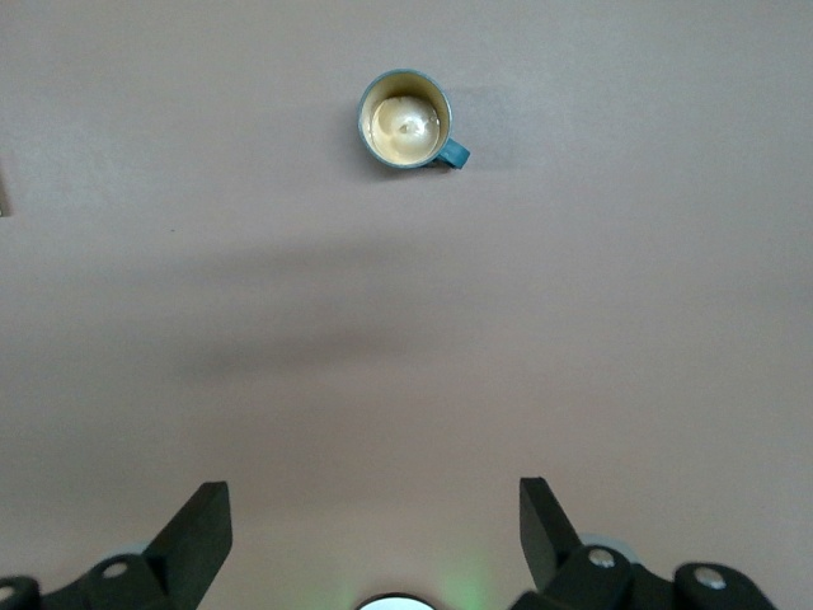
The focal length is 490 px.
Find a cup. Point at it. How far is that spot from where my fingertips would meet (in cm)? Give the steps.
Where the fingertips would meet: at (377, 486), depth ≈ 16.4 cm
Cup: at (404, 111), depth ≈ 50.9 cm
Forward = object depth − fingertip depth = 50.9 − 16.4 = 34.5 cm
Right of the fingertips ≈ 0.5 cm
Down from the fingertips ≈ -26.3 cm
Total distance = √(forward² + right² + down²) = √(34.5² + 0.5² + (-26.3)²) = 43.4 cm
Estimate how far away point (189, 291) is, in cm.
56.4
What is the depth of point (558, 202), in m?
0.534
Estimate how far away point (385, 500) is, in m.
0.634
